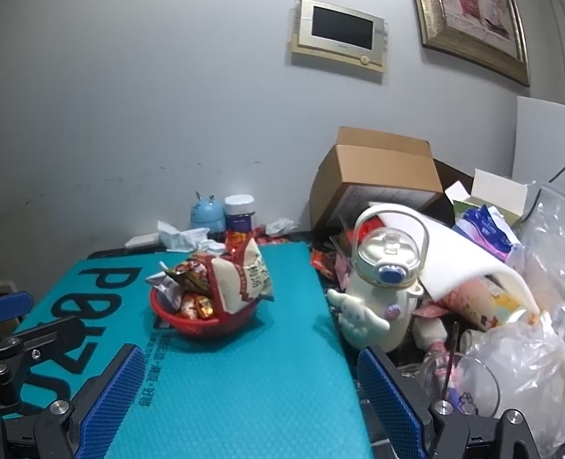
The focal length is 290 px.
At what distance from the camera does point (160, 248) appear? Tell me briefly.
Seen from the camera, point (160, 248) lies at a depth of 65.4cm.

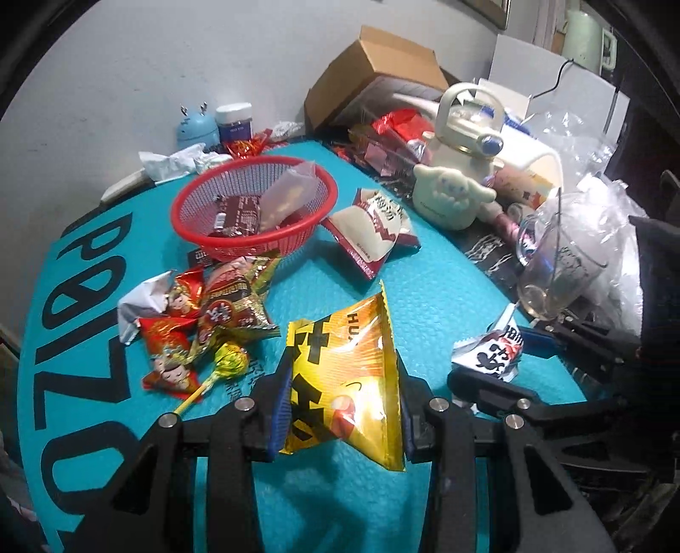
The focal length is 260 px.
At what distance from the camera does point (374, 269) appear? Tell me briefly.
Seen from the camera, point (374, 269) lies at a depth of 22.8cm.

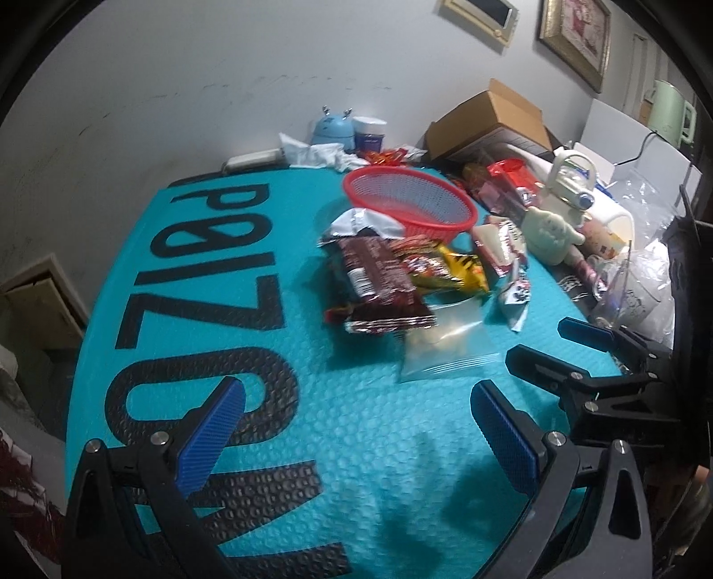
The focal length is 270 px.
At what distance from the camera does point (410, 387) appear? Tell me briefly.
Seen from the camera, point (410, 387) lies at a depth of 20.7cm.

